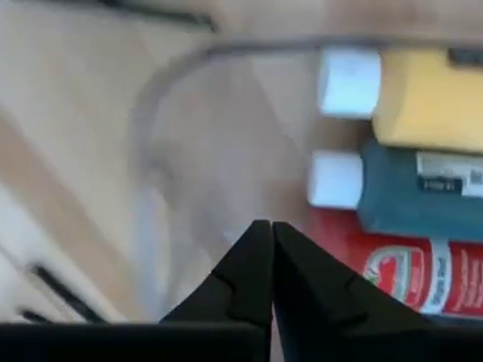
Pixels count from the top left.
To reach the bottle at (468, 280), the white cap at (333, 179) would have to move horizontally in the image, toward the right.
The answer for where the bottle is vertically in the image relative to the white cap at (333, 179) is down.
